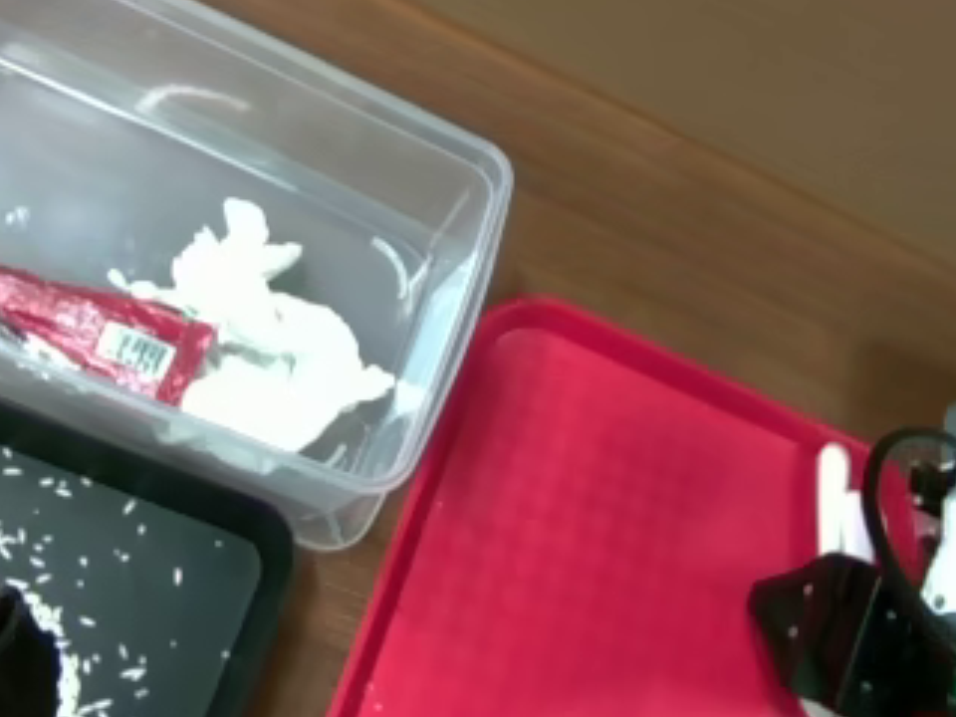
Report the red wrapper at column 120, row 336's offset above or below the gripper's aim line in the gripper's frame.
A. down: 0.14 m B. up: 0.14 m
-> A.
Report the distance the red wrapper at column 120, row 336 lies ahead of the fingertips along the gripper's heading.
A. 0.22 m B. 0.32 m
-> B.
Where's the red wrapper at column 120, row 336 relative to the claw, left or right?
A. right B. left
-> B.
